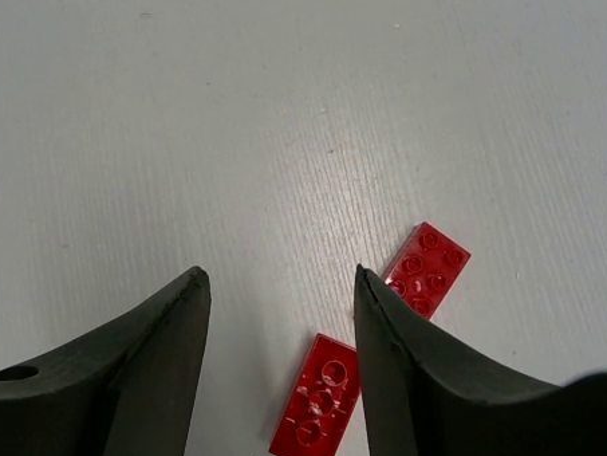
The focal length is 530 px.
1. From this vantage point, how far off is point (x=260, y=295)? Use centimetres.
29.2 centimetres
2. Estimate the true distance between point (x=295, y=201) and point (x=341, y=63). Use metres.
0.089 metres
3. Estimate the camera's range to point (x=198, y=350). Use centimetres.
13.7 centimetres
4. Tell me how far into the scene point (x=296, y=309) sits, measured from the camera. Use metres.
0.292 metres
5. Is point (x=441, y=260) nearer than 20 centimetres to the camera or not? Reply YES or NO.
NO
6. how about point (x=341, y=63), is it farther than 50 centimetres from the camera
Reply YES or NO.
NO
